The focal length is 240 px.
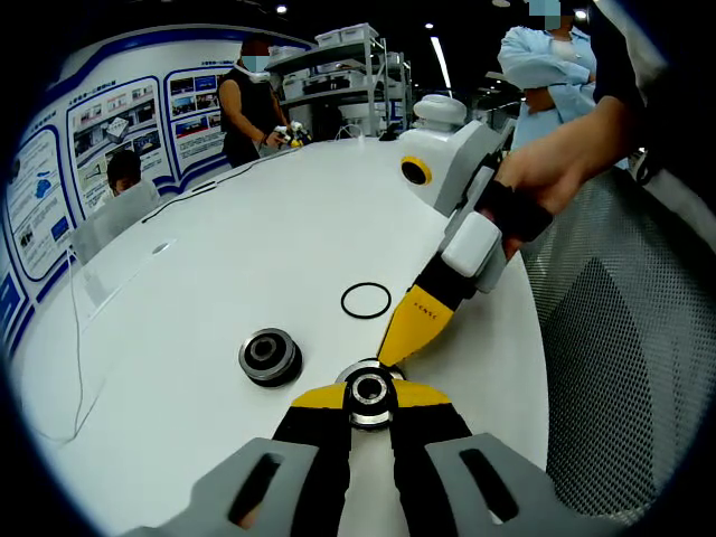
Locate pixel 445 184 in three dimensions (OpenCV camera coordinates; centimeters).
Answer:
(5.2, -5.9, 14.0)

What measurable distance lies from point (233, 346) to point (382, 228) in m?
0.23

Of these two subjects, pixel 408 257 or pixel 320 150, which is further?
pixel 320 150

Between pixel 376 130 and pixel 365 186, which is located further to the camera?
pixel 376 130

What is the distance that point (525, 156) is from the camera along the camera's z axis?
0.362 feet

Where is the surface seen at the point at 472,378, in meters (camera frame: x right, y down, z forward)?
(0.071, 0.069, 0.136)

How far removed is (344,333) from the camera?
176 millimetres

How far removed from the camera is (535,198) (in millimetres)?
121

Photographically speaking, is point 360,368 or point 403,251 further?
point 403,251

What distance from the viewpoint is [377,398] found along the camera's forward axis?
111mm

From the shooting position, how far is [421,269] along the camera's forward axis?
0.765 ft

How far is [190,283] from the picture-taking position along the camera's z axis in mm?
239

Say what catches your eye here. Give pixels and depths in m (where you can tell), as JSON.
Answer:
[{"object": "mesh chair", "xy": [627, 370]}, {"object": "white table", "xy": [337, 214], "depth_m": 0.356}, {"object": "small metal wheel", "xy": [369, 392], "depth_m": 0.119}, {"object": "loose black rubber ring", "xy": [366, 300]}]

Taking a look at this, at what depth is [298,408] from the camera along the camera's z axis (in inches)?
3.15

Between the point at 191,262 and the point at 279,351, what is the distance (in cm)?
25.5

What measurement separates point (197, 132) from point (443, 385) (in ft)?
8.62

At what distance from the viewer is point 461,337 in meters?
0.16

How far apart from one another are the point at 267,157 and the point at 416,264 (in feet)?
4.24
